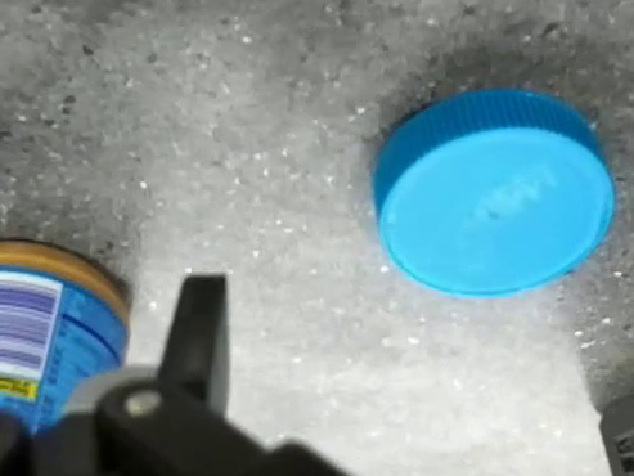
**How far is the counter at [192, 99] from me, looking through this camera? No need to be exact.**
27 cm

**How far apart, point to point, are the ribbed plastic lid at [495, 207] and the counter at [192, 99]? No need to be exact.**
9 cm

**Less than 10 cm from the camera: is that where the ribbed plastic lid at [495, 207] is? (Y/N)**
N

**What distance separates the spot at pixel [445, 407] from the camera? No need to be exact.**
39 cm

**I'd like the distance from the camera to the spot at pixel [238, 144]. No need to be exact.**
29 cm

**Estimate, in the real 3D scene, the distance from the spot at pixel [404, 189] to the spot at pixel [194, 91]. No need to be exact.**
7 cm

